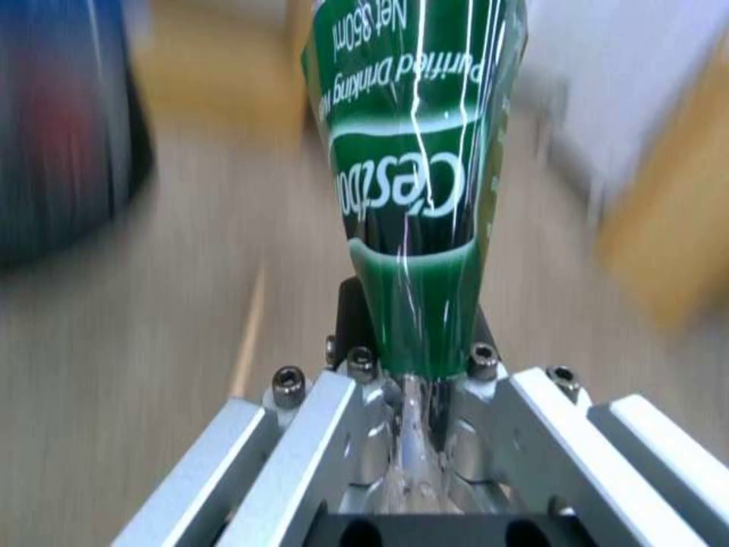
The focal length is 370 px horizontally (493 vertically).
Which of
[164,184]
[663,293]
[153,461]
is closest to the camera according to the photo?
[153,461]

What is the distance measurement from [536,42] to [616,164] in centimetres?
62.5

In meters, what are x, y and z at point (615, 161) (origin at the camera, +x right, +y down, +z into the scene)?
(0.706, -0.241, 1.036)

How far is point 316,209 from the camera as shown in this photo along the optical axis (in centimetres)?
66.0

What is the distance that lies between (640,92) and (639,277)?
40.0 cm

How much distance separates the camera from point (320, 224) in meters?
0.643

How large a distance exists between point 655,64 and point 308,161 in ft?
2.988

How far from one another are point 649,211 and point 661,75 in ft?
1.004

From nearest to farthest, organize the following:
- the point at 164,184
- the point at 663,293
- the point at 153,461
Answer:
the point at 153,461, the point at 164,184, the point at 663,293

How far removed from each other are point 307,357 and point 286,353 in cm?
2.9

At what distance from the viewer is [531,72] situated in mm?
1509

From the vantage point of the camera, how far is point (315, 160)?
73.1cm

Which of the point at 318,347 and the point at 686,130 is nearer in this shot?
the point at 318,347

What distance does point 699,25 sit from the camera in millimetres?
849

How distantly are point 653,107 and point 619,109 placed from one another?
0.301 ft

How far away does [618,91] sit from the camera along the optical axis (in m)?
1.027

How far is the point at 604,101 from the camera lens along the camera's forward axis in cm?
106.7

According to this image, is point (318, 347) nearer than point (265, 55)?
Yes

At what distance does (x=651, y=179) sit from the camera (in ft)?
2.698

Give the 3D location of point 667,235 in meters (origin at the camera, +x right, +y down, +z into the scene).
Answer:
(0.656, -0.065, 0.797)

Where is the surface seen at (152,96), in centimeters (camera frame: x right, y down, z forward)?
(-40.2, -25.1, 68.6)

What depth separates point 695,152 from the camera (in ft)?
2.446
